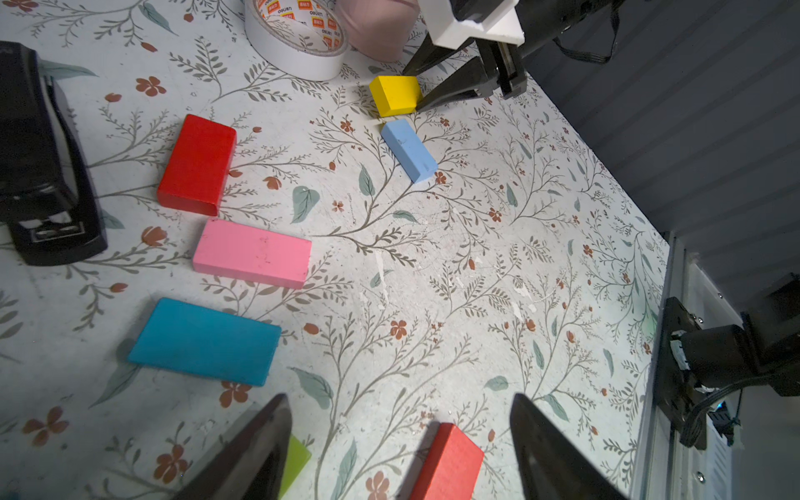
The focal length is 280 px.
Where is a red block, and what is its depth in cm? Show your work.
Position in the image: (196, 176)
Opposite edges: (185, 210), (208, 120)
Span in the image = sqrt((208 - 185)^2 + (210 - 120)^2) = 93 px
Real span ≈ 6.1 cm
Distance from the camera = focal length * real span / span in the image = 280 * 6.1 / 93 = 18.4 cm
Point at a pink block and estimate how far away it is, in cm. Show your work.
Position in the image: (240, 252)
Opposite edges: (247, 280), (256, 228)
Span in the image = sqrt((256 - 247)^2 + (280 - 228)^2) = 53 px
Real span ≈ 3.0 cm
Distance from the camera = focal length * real span / span in the image = 280 * 3.0 / 53 = 15.8 cm
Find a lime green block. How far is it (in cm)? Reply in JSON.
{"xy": [298, 455], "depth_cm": 13.8}
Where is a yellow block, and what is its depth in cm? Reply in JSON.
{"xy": [396, 91], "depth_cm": 27.0}
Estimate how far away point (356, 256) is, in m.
0.216
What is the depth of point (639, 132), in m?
0.535
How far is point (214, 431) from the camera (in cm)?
13.9
